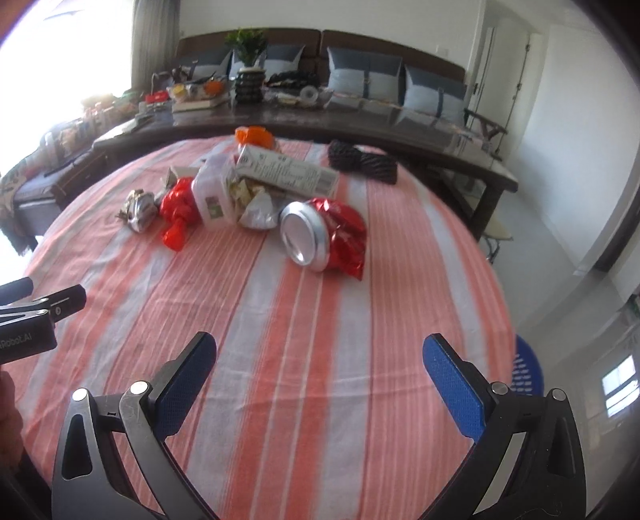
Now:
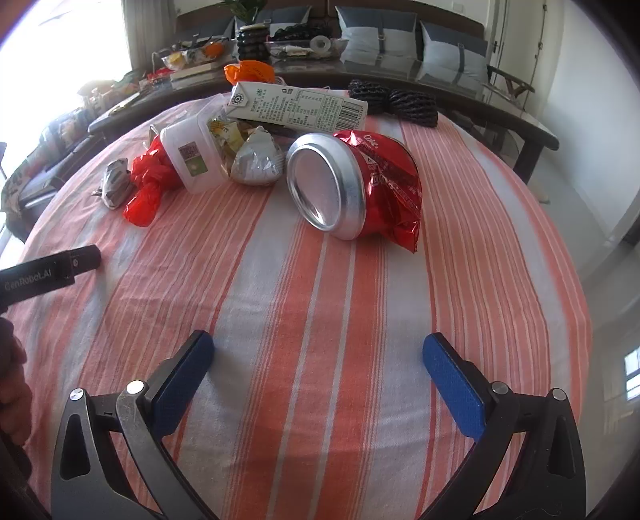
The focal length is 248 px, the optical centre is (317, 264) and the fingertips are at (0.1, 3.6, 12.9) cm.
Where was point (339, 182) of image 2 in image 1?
[313, 236]
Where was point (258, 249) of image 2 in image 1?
[259, 274]
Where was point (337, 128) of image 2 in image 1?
[315, 192]
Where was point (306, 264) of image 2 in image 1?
[291, 285]
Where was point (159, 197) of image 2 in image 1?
[185, 230]
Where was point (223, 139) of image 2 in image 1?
[237, 195]
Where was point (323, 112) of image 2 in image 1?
[307, 178]
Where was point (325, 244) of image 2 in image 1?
[303, 274]
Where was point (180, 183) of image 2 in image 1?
[199, 222]
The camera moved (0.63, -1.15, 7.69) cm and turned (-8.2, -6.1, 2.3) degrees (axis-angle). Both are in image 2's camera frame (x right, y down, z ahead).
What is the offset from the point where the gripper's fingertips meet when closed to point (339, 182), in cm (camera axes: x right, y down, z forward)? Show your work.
In image 1: (313, 236)
Lens distortion: too large to triangulate
Depth ≈ 10.7 cm
Right of the camera ≈ 1.0 cm
Down from the camera ≈ -3.7 cm
From the fingertips = (right, down, depth) − fingertips = (1.0, -3.7, 10.7) − (0.1, 3.6, 12.9) = (0.9, -7.3, -2.2) cm
Would the fingertips close on that exact spot? no
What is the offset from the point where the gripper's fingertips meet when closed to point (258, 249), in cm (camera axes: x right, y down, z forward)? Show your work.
In image 1: (259, 274)
Lens distortion: small
Corrected for the turn = (259, 274) rotated by (8.2, 6.1, -2.3) degrees = (286, 240)
Shift in x = 286 − 258 = 28 px
Pixels from centre = 286 − 317 = -31 px
Depth = (focal length × move right − pixels from centre × move ahead) ÷ shift = (248 × 0.63 − (-31) × 7.69) ÷ 28 = (156.24 − (-238.39)) ÷ 28 = 394.63 ÷ 28 = 14.1 cm
Right of the camera ≈ -3.5 cm
Down from the camera ≈ -0.9 cm
From the fingertips = (right, down, depth) − fingertips = (-3.5, -0.9, 14.1) − (0.1, 3.6, 12.9) = (-3.6, -4.5, 1.2) cm
Would the fingertips close on that exact spot? no
